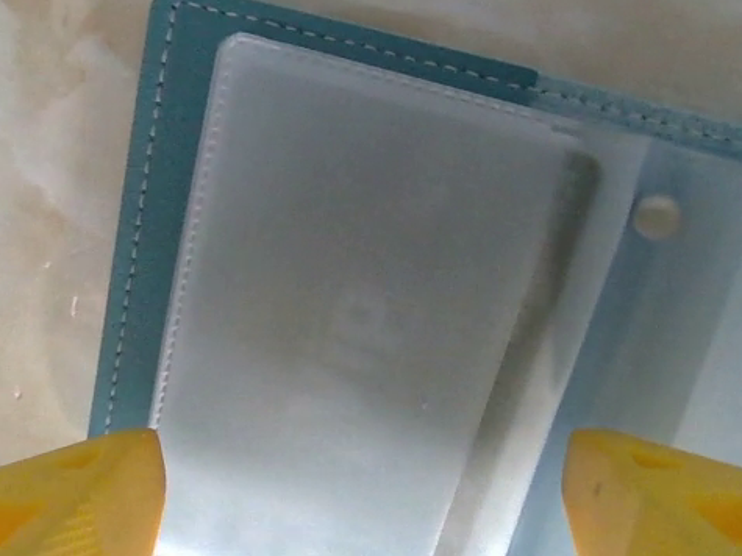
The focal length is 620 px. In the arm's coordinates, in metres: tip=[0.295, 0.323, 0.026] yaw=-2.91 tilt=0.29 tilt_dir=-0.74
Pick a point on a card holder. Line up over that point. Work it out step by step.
Card holder: pixel (377, 347)
Spot straight below the gripper: (371, 437)
Offset right in the image ≈ 0.001 m
Offset up in the image ≈ 0.015 m
Image right, in the arm's axes = (cos(yaw), sin(yaw)) = (cos(-2.91), sin(-2.91)) = (-0.973, -0.230)
Image up, in the arm's axes = (-sin(yaw), cos(yaw)) = (0.230, -0.973)
Move = offset right × image right + offset up × image up = 0.001 × (-0.973, -0.230) + 0.015 × (0.230, -0.973) = (0.002, -0.015) m
Target = tip + move = (0.295, 0.323) + (0.002, -0.015) = (0.297, 0.308) m
Length of the move = √(0.002² + (-0.015)²) = 0.015 m
Already lined up (within 0.02 m)? 0.015 < 0.02, so yes
